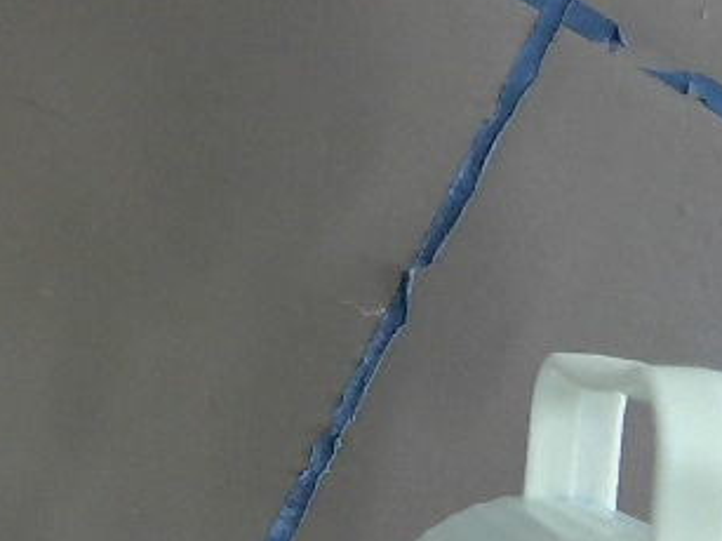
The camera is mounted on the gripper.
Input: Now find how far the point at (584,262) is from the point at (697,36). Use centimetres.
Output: Approximately 9.1 cm
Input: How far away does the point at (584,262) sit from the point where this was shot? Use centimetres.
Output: Approximately 40.5 cm
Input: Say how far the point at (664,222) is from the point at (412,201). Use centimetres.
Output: Approximately 9.6 cm
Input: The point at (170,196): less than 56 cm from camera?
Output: Yes
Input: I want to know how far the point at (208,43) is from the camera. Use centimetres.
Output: Approximately 36.5 cm
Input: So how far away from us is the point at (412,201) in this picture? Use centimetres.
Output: Approximately 38.8 cm
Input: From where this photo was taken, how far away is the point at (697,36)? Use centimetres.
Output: Approximately 40.0 cm
